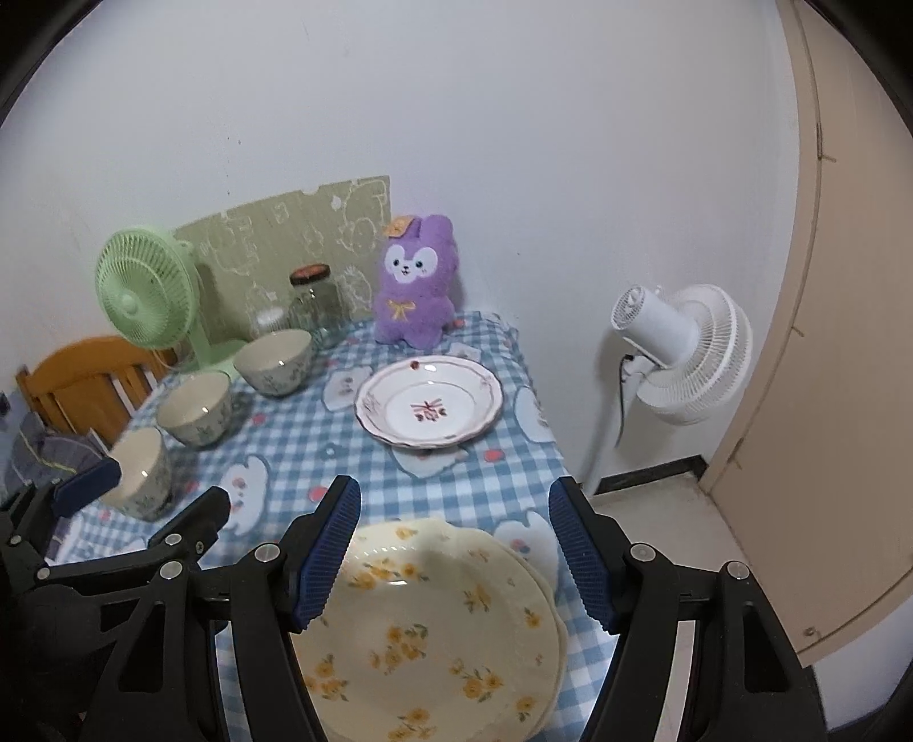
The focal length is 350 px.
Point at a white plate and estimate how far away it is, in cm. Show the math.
Location: (423, 403)
Endpoints: (355, 412), (502, 392)
Apparent size = sqrt((502 - 355)^2 + (412 - 392)^2) = 148 px
True size ≈ 17.5 cm
Depth = focal length * true size / apparent size = 350 * 17.5 / 148 = 41.4 cm
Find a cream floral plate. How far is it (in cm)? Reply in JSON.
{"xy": [435, 640], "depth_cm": 21.0}
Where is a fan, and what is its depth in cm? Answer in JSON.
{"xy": [692, 341], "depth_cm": 52.2}
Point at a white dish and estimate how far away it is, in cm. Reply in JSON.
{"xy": [264, 372], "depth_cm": 41.9}
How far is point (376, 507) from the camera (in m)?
0.327
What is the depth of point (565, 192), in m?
0.553
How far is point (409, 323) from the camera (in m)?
0.547
